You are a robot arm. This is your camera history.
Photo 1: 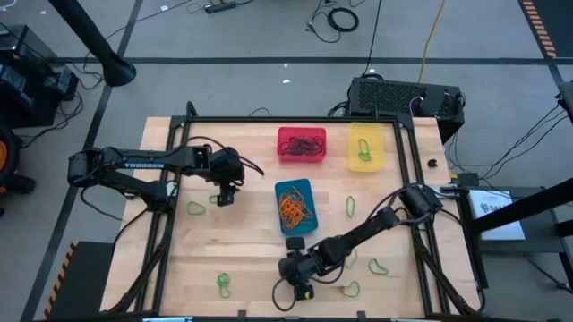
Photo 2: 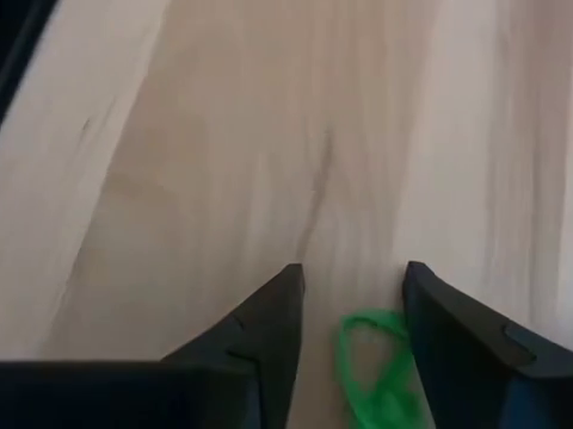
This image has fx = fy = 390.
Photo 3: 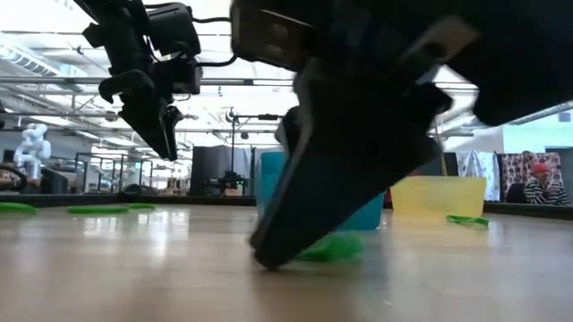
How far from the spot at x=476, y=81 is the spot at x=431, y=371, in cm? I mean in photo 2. 7.4 cm
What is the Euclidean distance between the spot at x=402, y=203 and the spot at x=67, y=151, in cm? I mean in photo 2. 9.1 cm
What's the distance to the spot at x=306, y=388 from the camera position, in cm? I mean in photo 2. 9.0 cm
